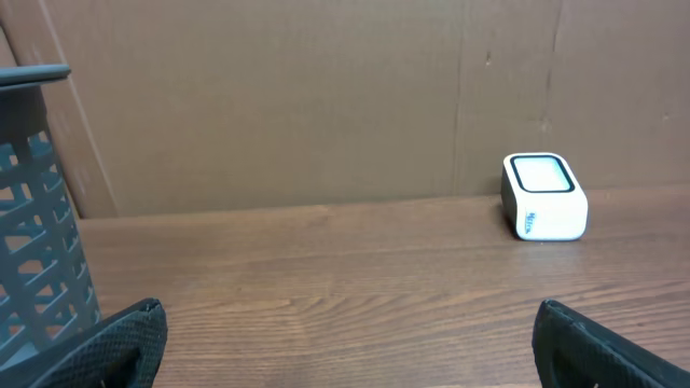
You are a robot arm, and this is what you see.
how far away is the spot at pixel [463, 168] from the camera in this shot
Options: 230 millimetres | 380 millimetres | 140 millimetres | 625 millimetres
625 millimetres

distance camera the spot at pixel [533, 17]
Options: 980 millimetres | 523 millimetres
523 millimetres

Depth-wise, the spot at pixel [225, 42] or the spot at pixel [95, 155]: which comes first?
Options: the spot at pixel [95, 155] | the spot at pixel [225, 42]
the spot at pixel [225, 42]

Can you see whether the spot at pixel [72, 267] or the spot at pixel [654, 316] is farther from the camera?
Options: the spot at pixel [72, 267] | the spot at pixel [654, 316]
the spot at pixel [654, 316]

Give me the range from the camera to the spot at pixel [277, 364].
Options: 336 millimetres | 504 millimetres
336 millimetres

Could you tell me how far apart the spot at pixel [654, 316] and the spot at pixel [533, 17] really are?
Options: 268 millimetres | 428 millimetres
428 millimetres

